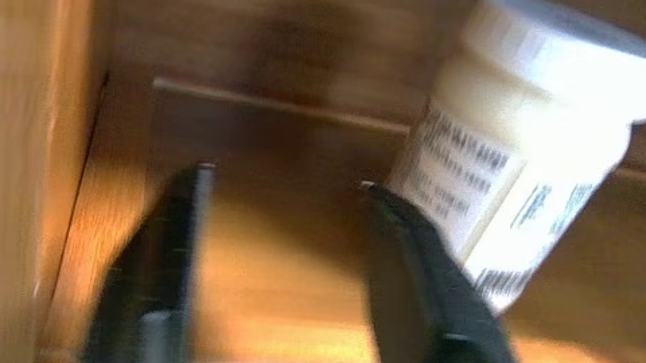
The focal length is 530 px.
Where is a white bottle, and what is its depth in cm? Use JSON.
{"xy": [540, 96], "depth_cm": 12.8}
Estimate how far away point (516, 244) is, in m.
0.144
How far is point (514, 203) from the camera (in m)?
0.137
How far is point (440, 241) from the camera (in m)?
0.088
